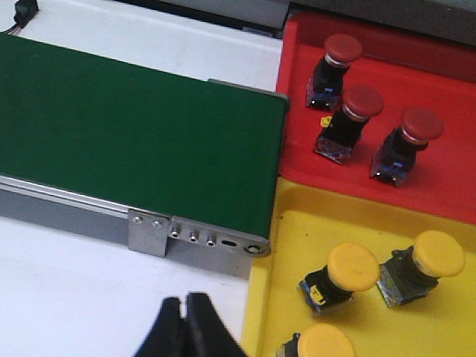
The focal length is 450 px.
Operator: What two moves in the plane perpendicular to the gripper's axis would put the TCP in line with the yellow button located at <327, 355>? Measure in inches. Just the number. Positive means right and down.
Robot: [3.5, 4.7]
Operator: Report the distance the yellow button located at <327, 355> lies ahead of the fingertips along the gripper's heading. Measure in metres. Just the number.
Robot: 0.142
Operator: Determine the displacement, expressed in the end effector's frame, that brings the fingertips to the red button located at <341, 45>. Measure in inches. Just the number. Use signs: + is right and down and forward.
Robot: [6.0, -2.5, 15.0]
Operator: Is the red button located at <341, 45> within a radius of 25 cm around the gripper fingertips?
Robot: Nope.
